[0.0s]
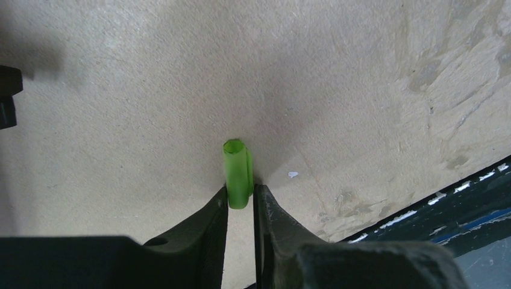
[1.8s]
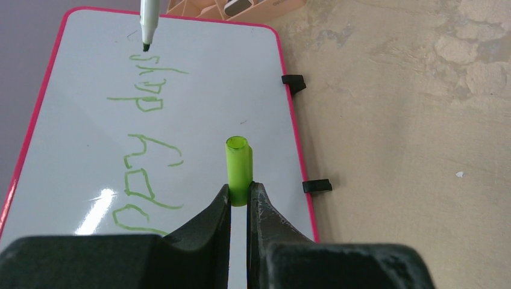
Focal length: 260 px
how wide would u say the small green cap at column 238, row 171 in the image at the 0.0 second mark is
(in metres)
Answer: 0.014 m.
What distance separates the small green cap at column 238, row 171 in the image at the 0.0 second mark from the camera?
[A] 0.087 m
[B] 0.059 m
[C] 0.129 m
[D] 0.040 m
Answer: C
